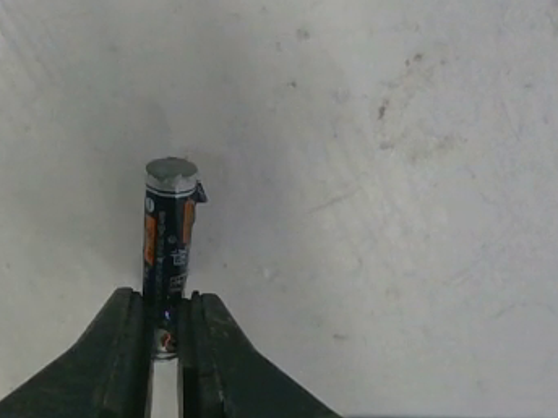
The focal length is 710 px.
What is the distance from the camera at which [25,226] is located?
145 mm

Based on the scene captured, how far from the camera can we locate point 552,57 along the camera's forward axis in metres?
0.15

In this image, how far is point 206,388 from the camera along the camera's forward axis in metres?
0.09

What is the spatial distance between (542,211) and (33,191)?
113mm

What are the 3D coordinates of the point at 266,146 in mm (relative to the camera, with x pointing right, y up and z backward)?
(-3, 13, -149)

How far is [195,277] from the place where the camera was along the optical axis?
158mm

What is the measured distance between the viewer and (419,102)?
0.15 metres

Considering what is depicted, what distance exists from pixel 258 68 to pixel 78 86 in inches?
1.41

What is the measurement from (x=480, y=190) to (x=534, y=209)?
0.01 m

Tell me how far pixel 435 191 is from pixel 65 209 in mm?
80

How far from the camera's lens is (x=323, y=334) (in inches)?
6.75

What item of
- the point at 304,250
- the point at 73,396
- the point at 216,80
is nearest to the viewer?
the point at 73,396

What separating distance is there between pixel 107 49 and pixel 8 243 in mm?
48

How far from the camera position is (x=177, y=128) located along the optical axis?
14.3 cm

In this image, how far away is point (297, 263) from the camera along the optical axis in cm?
16.2

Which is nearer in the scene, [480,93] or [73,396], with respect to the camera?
[73,396]

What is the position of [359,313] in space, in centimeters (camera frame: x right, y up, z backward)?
(1.8, -2.5, -17.0)

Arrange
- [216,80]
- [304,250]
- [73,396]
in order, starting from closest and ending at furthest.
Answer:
[73,396] → [216,80] → [304,250]

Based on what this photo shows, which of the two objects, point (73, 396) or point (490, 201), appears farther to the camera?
point (490, 201)

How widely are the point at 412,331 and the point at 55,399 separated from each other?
0.11 m

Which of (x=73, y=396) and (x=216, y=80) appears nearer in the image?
(x=73, y=396)

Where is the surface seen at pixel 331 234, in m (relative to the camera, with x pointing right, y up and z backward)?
(0.011, -0.006, -0.160)

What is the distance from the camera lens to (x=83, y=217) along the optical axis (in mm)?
147
